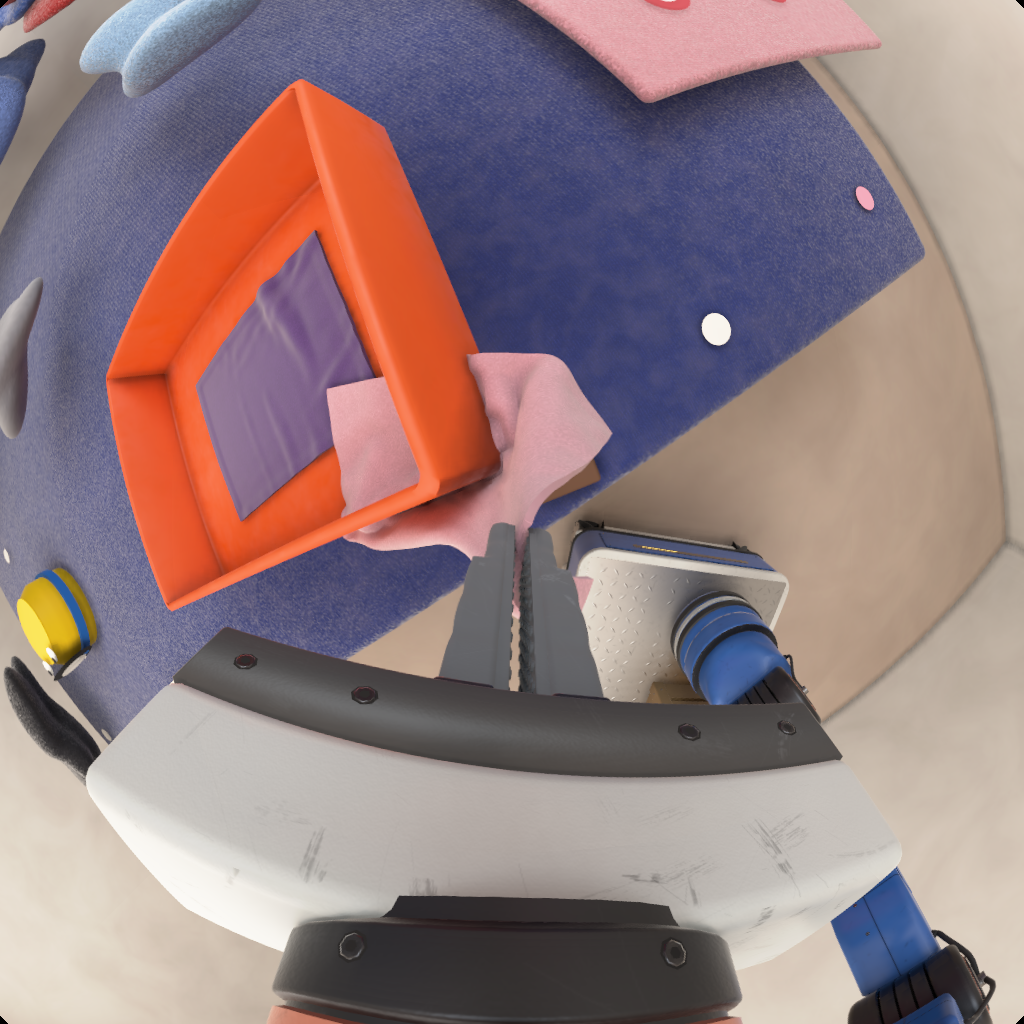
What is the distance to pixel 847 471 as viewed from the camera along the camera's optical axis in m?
1.062

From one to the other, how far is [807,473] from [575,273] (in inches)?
37.40

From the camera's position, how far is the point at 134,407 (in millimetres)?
546

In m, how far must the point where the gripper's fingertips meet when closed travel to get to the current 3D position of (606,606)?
0.745

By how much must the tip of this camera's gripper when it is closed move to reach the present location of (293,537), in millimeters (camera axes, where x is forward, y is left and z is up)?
(327, 298, -17)

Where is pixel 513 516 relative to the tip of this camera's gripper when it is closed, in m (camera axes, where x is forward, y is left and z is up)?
(0.024, 0.002, 0.015)

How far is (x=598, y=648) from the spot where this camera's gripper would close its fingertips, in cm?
80.4

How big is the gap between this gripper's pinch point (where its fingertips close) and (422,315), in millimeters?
206

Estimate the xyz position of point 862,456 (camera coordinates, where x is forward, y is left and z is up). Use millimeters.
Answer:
(1046, -1105, 175)

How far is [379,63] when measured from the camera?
455 millimetres

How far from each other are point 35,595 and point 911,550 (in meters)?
2.835

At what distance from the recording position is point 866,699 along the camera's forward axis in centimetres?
126.7

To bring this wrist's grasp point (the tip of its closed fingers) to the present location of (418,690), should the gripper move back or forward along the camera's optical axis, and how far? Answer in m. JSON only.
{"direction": "back", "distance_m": 0.137}

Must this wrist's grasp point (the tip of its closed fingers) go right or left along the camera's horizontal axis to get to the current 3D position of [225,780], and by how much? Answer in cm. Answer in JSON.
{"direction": "left", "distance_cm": 4.1}

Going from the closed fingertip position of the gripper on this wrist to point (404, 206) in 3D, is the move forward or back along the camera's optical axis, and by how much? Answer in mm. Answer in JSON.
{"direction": "forward", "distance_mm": 122}

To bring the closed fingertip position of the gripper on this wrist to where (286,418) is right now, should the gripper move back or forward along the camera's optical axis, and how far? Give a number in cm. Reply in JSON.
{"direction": "forward", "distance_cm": 27.5}

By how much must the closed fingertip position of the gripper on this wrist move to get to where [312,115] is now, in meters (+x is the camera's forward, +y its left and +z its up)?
(0.026, 0.175, 0.360)

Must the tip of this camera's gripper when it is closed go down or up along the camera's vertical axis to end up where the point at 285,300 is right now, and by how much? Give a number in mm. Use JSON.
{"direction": "up", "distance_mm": 278}

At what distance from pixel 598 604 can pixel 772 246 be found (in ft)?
2.568

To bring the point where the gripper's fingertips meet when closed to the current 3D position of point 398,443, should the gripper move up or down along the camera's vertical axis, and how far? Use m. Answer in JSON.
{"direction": "up", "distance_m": 0.087}
